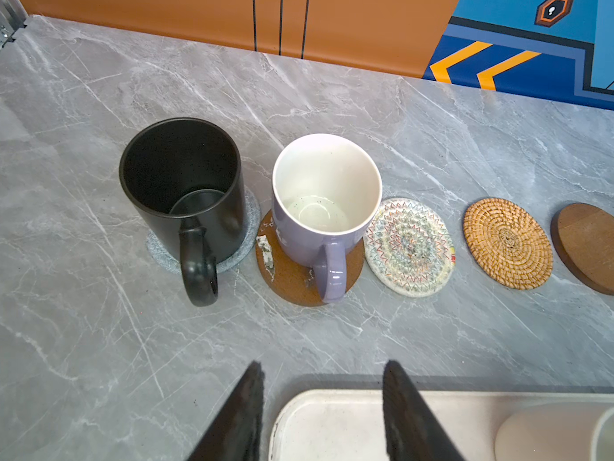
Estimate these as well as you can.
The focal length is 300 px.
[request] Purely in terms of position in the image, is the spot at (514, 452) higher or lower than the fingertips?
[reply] lower
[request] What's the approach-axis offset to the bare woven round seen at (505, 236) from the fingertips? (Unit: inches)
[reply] 9.2
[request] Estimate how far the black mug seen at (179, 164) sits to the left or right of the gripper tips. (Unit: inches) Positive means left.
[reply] 4.9
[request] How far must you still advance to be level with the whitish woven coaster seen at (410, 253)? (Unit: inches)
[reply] 7.9
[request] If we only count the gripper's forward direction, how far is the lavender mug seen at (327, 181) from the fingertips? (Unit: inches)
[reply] 8.3
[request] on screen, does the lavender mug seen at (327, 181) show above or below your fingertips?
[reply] above
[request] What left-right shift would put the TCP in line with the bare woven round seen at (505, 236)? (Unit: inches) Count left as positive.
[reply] -8.5
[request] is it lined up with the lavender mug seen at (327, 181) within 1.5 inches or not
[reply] yes
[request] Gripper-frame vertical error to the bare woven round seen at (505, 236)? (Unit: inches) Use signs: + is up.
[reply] -3.8
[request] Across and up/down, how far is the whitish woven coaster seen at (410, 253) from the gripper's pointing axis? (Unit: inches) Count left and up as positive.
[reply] -3.7, -3.7
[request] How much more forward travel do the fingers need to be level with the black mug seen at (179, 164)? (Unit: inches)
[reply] 7.6
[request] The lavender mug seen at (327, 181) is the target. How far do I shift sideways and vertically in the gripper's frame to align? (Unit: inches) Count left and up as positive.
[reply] -0.2, -0.9
